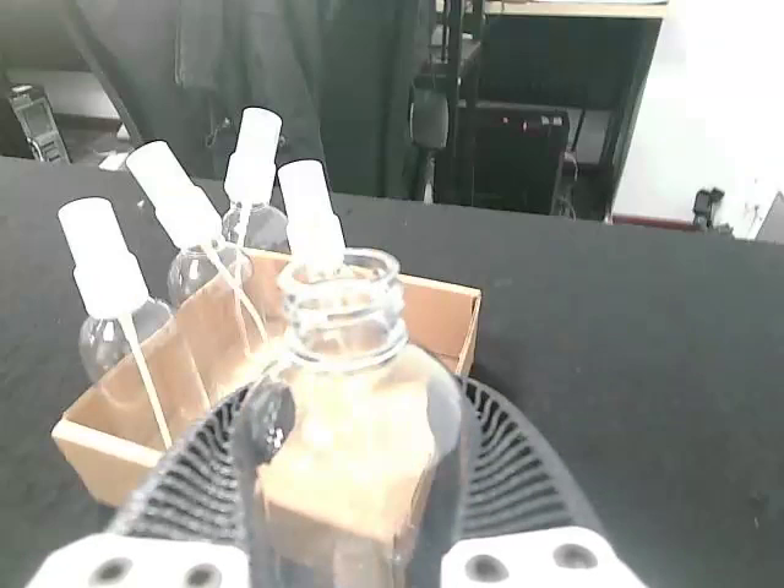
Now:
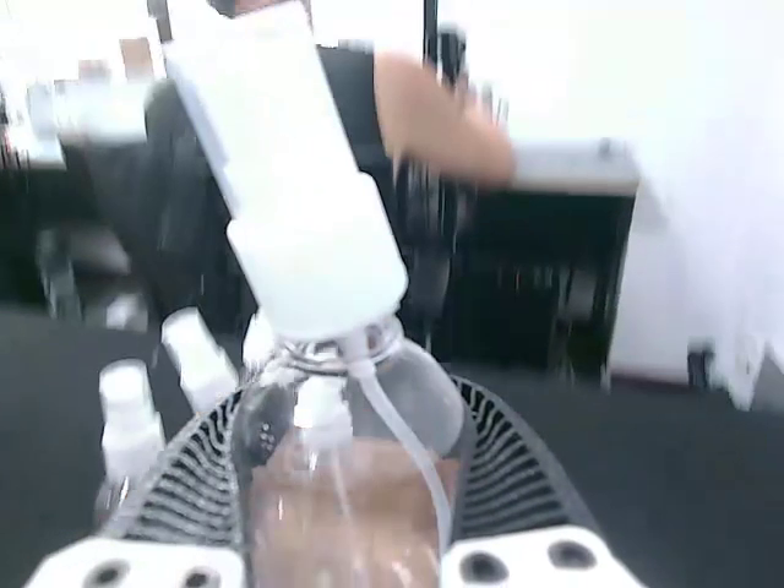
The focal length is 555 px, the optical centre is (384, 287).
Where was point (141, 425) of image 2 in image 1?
[105, 261]
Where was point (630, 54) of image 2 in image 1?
out of view
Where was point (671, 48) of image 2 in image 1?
out of view
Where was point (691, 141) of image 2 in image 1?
out of view
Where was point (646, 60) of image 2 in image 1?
out of view
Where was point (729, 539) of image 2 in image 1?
[729, 373]
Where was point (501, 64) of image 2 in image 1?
out of view
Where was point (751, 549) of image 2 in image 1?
[751, 383]
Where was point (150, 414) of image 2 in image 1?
[114, 250]
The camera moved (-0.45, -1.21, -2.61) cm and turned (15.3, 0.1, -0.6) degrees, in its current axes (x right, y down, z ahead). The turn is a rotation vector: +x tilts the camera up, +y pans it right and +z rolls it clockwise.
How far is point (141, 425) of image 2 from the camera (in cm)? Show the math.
Same point in image 1: (105, 261)
Lens distortion: small
Without the rotation = (105, 261) rotated by (-15.3, -0.1, 0.6) degrees = (97, 408)
Disparity in x = 97 - 141 = -44 px
Pixels from centre = 97 - 384 = -287 px
Depth = (focal length · move right - pixels from centre · move ahead) / disparity = (555 · (-0.45) - (-287) · (-2.61)) / (-44) = (-249.75 - 749.07) / (-44) = -998.82 / (-44) = 22.7 cm
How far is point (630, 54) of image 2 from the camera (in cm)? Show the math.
Same point in image 1: out of view, so can't triangulate
Depth by eye ≈ 162.1 cm
